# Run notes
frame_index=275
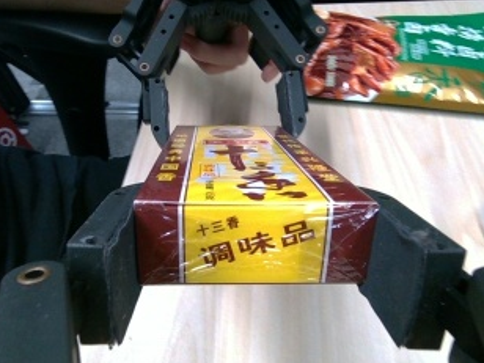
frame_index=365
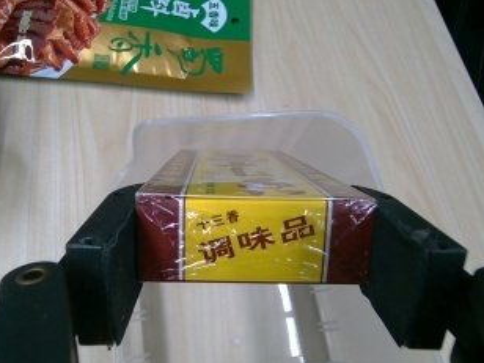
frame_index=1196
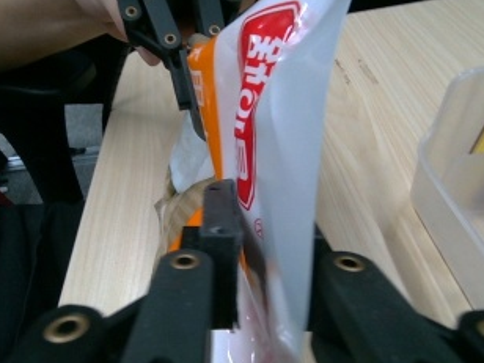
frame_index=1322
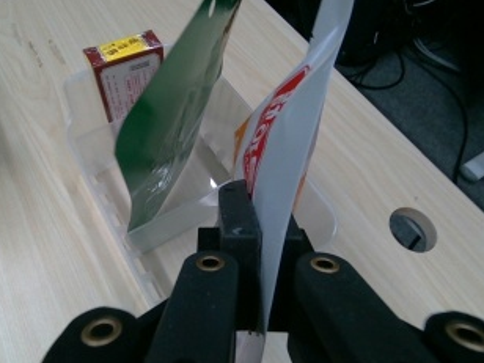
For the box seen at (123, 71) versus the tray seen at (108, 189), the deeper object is the tray.
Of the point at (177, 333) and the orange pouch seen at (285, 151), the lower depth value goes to the point at (177, 333).
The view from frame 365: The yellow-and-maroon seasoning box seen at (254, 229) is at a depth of 0.08 meters.
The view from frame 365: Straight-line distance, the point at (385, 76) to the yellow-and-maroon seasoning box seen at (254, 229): 0.32 meters.
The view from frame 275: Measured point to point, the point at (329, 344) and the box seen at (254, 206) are 0.15 meters apart.
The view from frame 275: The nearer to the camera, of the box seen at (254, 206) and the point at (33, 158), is the box seen at (254, 206).
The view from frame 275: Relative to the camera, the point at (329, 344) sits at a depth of 0.20 meters.
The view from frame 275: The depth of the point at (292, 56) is 0.20 meters.
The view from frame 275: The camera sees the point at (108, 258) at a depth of 0.06 meters.
